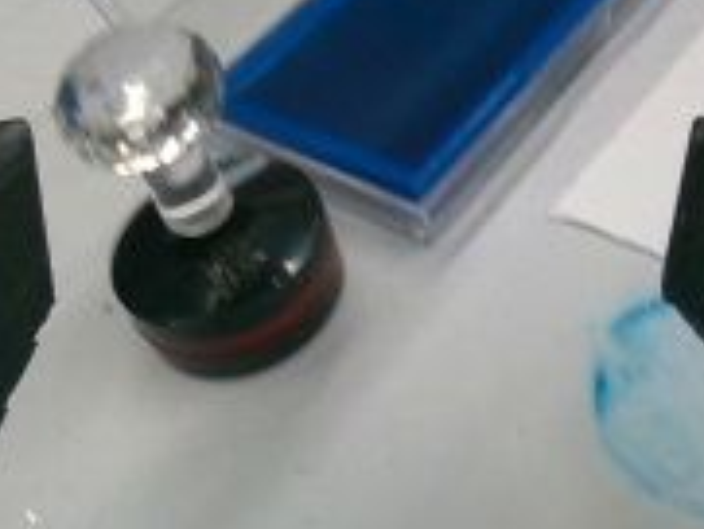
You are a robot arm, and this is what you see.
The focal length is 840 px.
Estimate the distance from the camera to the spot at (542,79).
Approximately 216 mm
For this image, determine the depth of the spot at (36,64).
Approximately 311 mm
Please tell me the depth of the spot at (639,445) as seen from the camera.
Approximately 162 mm
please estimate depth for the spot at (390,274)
Approximately 203 mm
